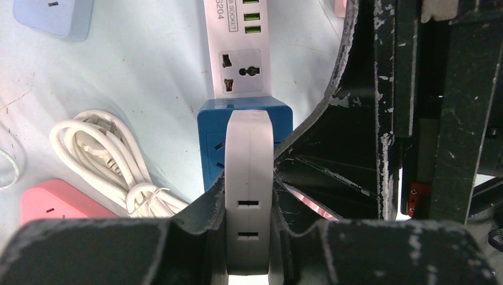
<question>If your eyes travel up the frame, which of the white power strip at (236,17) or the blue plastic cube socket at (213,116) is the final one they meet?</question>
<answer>the white power strip</answer>
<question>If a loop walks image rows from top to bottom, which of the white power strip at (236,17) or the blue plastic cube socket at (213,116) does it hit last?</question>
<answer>the blue plastic cube socket</answer>
